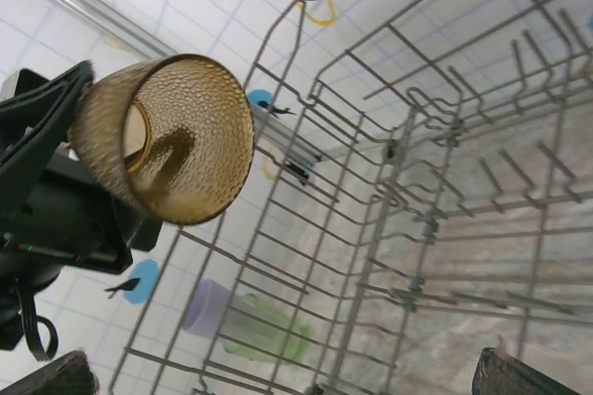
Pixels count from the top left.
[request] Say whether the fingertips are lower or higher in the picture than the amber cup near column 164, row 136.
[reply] In the picture, the fingertips appear lower than the amber cup near column 164, row 136.
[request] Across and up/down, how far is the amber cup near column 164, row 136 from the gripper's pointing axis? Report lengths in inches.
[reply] Move 2.5 inches to the left and 0.9 inches up.
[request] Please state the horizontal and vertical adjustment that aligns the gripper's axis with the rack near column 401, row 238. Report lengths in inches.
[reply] To center the rack near column 401, row 238 on the tool axis, the gripper moves 5.8 inches to the right and 5.8 inches down.
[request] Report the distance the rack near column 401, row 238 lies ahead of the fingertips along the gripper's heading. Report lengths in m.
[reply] Looks like 0.355 metres.
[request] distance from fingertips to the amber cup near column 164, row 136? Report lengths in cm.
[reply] 15.6 centimetres from the fingertips.
